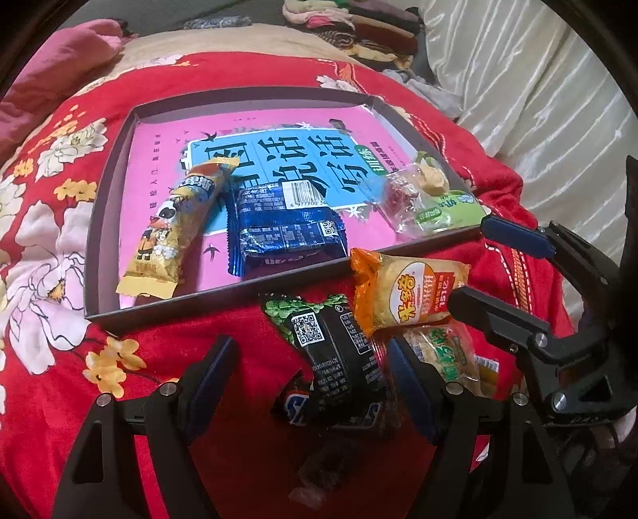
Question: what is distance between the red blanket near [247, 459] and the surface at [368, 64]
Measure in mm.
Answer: 1819 millimetres.

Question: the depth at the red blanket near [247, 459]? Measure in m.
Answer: 0.092 metres.

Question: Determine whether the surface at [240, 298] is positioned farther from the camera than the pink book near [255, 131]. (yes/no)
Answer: No.

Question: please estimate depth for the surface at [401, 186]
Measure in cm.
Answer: 16.6 centimetres.

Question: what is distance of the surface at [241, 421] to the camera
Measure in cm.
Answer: 10.1 centimetres.

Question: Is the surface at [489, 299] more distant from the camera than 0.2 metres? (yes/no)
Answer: No.

